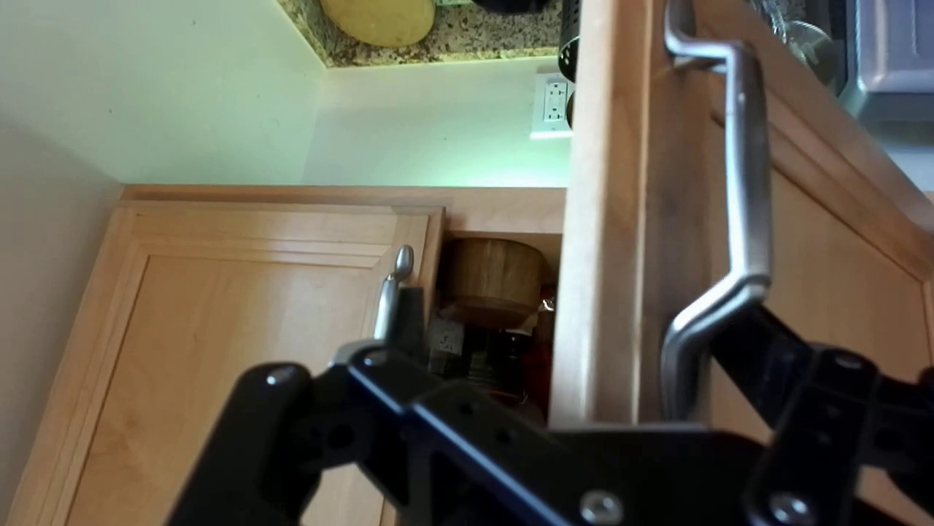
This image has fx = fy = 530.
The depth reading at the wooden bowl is 0.468 metres.
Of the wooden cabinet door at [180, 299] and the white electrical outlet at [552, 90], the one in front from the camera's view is the wooden cabinet door.
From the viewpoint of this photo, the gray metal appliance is 0.587 metres away.
